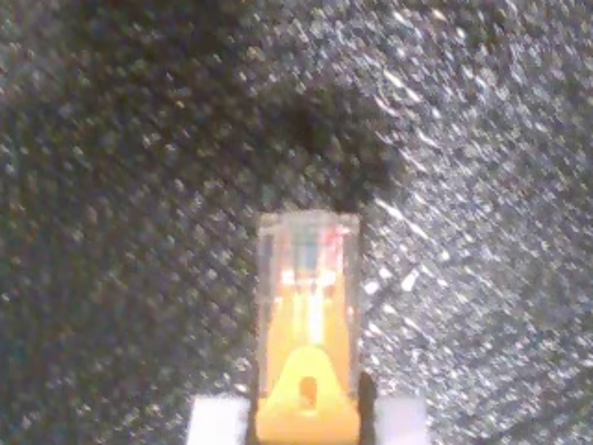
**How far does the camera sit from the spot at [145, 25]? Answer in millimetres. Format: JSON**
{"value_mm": 383}

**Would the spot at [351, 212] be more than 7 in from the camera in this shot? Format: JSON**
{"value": true}

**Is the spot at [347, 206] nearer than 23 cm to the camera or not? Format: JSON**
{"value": false}

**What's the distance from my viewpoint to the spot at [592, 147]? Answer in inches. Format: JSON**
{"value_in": 15.4}

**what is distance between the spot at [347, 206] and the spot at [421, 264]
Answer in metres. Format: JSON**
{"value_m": 0.033}

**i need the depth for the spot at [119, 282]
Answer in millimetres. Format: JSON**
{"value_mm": 392}

